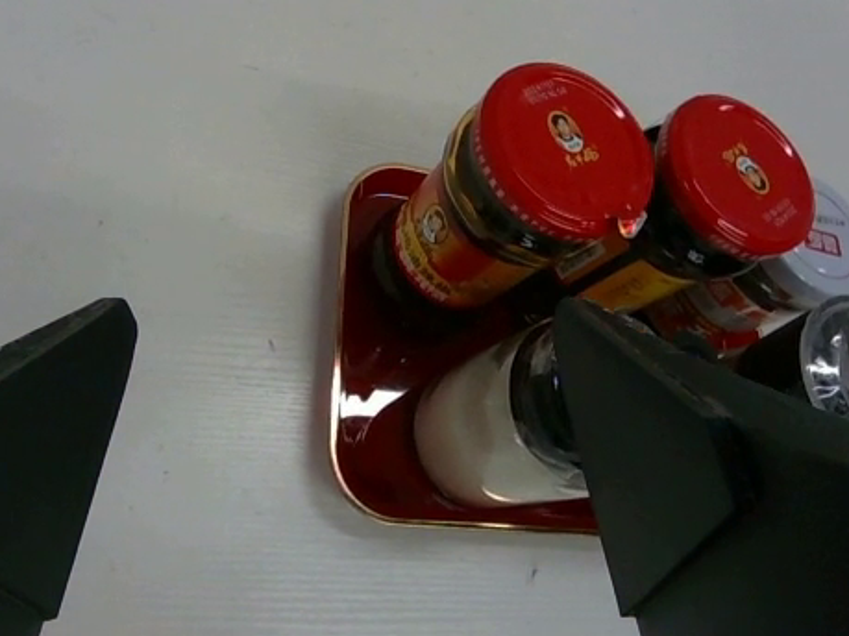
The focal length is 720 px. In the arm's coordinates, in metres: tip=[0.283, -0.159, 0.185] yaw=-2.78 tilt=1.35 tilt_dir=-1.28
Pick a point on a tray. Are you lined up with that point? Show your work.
Tray: pixel (383, 368)
Spot straight below the gripper: (211, 453)
Gap right in the image ≈ 0.073 m
Gap up in the image ≈ 0.041 m
Image right, in the arm's axes = (cos(yaw), sin(yaw)) = (cos(-2.78), sin(-2.78)) = (-0.935, -0.354)
Image up, in the arm's axes = (-sin(yaw), cos(yaw)) = (0.354, -0.935)
Move = gap right · image right + gap up · image up = 0.073 · (-0.935, -0.354) + 0.041 · (0.354, -0.935) = (-0.054, -0.064) m
New position = tip + move = (0.283, -0.159) + (-0.054, -0.064) = (0.229, -0.223) m
Length of the move = √((-0.054)² + (-0.064)²) = 0.084 m
Lined up (within 0.02 m)? 0.084 ≥ 0.02, so no
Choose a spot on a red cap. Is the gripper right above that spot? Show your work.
Red cap: pixel (565, 152)
Spot straight below the gripper: (211, 453)
Gap right in the image ≈ 0.085 m
Gap up in the image ≈ 0.079 m
Image right, in the arm's axes = (cos(yaw), sin(yaw)) = (cos(-2.78), sin(-2.78)) = (-0.935, -0.354)
Image up, in the arm's axes = (-sin(yaw), cos(yaw)) = (0.354, -0.935)
Move = gap right · image right + gap up · image up = 0.085 · (-0.935, -0.354) + 0.079 · (0.354, -0.935) = (-0.052, -0.104) m
New position = tip + move = (0.283, -0.159) + (-0.052, -0.104) = (0.231, -0.263) m
Length of the move = √((-0.052)² + (-0.104)²) = 0.116 m
Lined up (within 0.02 m)? 0.116 ≥ 0.02, so no
